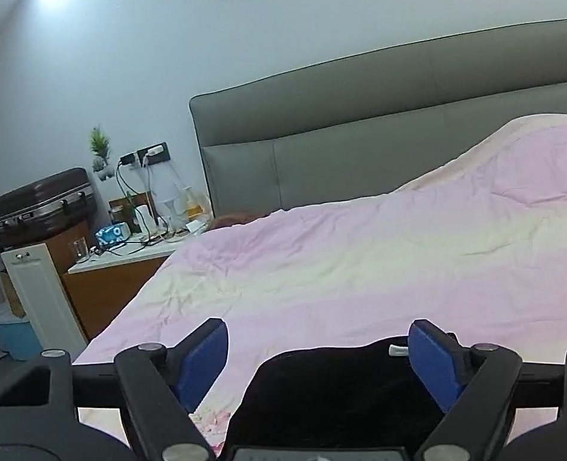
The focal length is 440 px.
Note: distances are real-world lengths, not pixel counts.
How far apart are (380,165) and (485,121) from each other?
0.385m

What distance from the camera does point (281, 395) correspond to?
1.684 feet

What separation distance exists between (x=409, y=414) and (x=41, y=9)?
7.795ft

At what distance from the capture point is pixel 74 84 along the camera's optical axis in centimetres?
188.7

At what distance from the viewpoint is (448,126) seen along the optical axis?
134.1 cm

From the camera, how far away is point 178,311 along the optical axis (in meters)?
0.945

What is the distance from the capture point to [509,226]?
2.900 feet

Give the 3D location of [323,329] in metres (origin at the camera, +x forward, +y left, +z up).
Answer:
(0.747, -0.069, -0.172)

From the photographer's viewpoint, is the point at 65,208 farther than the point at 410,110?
Yes

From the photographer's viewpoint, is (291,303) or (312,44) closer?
(291,303)

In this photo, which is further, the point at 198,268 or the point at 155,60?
the point at 155,60

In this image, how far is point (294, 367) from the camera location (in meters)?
0.552

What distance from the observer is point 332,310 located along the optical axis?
31.65 inches

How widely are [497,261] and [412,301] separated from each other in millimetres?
196

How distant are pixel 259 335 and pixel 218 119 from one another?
1.078 metres

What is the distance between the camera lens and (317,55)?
155.0 cm

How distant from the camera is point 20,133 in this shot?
206.5cm

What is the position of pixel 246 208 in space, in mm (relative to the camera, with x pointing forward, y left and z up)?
(1631, 140, 83)

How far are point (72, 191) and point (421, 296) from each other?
168.6 centimetres

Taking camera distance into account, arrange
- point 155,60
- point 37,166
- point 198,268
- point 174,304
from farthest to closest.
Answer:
point 37,166 → point 155,60 → point 198,268 → point 174,304

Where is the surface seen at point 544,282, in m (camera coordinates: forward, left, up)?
(0.660, -0.448, -0.093)

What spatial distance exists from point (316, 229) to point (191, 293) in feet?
1.214

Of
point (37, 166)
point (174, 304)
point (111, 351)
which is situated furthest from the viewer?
point (37, 166)
